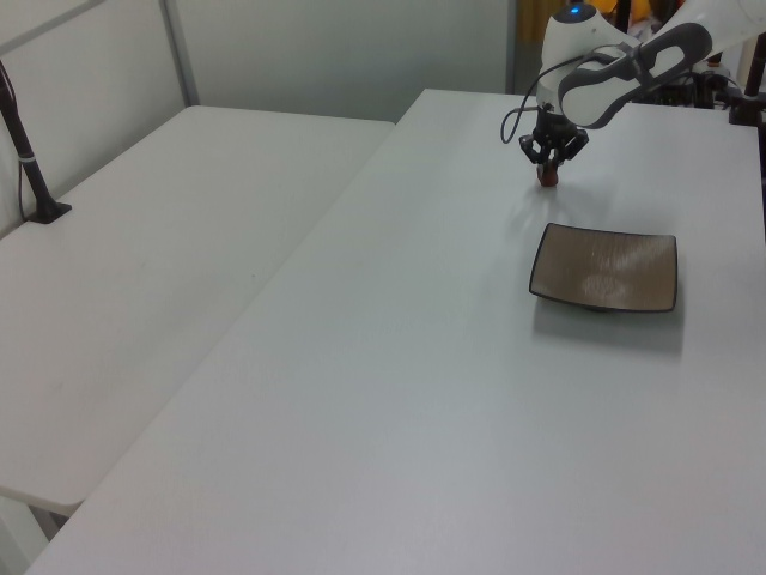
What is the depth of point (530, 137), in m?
1.40
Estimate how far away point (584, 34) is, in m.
1.19
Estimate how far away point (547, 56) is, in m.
1.24
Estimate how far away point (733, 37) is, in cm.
100.8
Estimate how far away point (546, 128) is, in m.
1.35
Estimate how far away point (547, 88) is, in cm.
128.5
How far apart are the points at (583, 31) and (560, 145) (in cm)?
26.3
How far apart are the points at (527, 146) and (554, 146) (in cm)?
5.5
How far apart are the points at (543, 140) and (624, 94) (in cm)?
29.2
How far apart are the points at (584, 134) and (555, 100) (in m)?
0.15
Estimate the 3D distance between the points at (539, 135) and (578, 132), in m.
0.08
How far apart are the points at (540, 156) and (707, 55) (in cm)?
44.0
